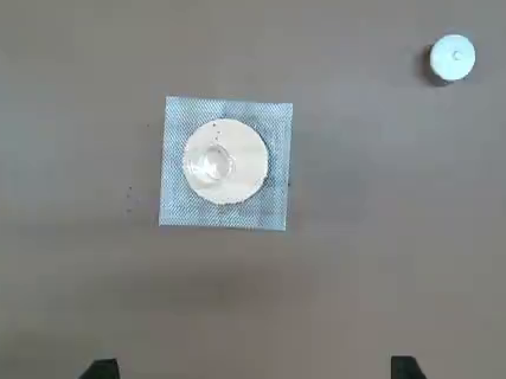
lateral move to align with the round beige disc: 5.1 cm left.
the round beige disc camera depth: 44.3 cm.
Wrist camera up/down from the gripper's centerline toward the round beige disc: Up.
